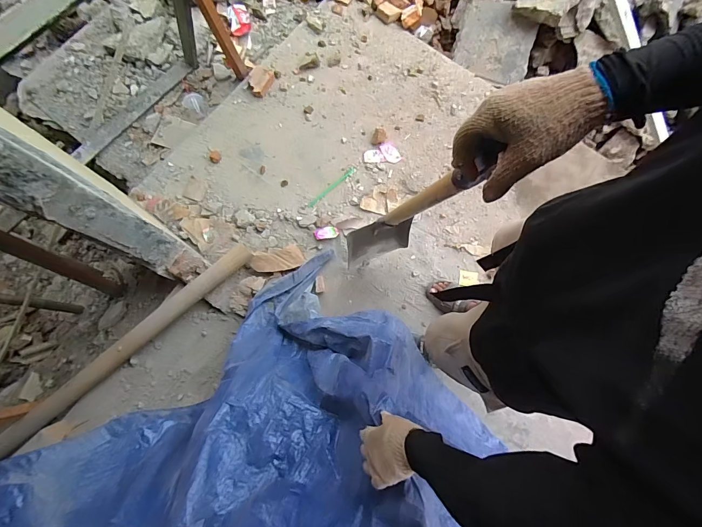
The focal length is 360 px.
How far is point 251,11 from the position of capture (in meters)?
1.779

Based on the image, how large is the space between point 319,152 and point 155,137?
80.0cm

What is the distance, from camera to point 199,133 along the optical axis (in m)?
1.543

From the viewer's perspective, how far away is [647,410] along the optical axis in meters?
0.202

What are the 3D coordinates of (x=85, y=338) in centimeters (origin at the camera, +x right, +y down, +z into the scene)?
(-112.5, 31.9, 151.6)

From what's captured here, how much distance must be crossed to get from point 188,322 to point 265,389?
0.595m

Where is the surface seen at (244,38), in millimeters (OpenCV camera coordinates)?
(-520, -1105, 1753)

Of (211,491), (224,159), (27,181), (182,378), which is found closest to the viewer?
(27,181)

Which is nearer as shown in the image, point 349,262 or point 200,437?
point 200,437

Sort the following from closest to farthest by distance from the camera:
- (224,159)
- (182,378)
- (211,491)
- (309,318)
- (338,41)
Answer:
(211,491)
(309,318)
(182,378)
(224,159)
(338,41)

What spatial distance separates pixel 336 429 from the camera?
0.905m

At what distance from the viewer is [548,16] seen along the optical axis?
1.553 metres

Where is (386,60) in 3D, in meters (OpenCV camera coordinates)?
(0.171, -0.967, 1.702)

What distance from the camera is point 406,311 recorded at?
4.627 feet

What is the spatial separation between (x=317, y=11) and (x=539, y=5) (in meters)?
0.999

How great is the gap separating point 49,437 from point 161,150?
47.56 inches

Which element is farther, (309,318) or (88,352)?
(88,352)

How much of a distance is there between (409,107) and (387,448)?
1.473 meters

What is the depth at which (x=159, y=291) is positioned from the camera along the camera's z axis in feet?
5.066

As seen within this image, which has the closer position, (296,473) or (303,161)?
(296,473)

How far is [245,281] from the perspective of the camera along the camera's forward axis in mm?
1357

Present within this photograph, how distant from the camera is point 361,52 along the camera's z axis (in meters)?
1.710

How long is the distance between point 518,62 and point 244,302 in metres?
1.672
